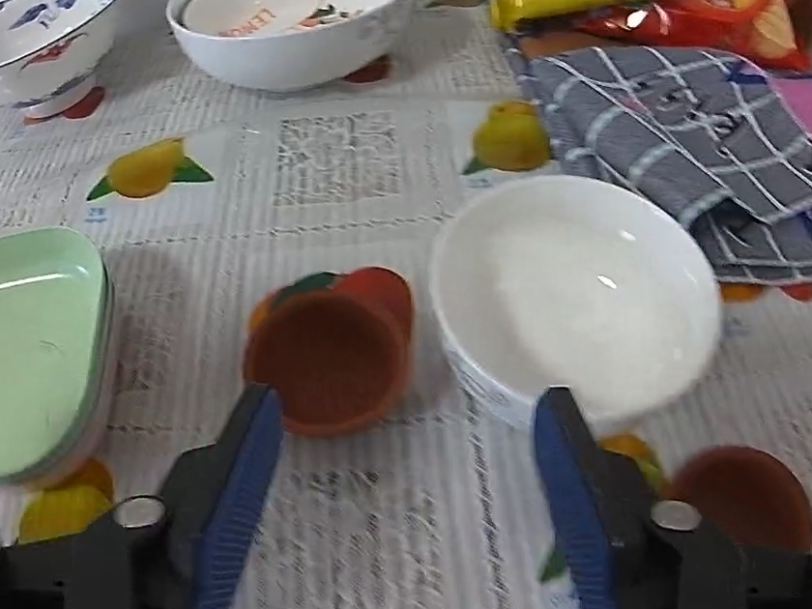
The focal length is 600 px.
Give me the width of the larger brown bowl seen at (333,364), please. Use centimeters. Just about 7.2 cm.
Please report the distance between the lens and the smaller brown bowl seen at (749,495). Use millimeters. Close to 202 mm.
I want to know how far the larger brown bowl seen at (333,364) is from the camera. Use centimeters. That's 25.6 cm.
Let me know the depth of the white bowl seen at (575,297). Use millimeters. About 275 mm.
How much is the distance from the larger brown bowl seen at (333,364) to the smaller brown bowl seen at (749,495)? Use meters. That's roughly 0.189 m.
